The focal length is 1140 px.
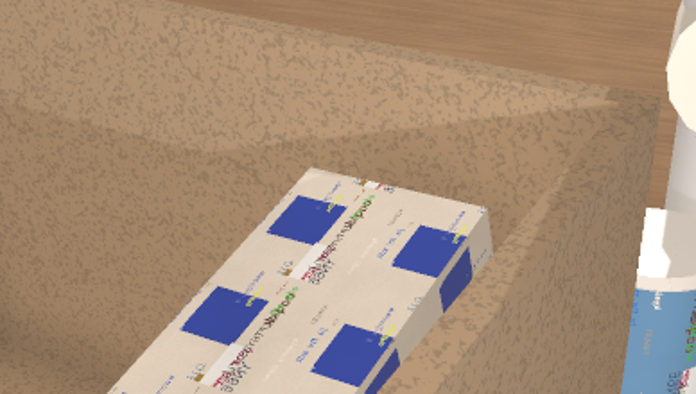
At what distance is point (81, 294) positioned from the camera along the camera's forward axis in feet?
2.003

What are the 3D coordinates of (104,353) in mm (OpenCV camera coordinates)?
(-131, 85, 623)

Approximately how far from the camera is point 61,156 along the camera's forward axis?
0.571 meters

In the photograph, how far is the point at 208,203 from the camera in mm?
536

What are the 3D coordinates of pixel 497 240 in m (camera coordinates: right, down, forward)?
(0.061, 0.018, 0.464)

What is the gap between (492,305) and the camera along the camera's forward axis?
11.75 inches

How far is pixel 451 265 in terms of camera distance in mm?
390

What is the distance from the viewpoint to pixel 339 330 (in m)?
0.372

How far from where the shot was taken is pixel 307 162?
0.496 m

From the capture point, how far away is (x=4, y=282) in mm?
638

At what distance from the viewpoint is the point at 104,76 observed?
53.3 centimetres
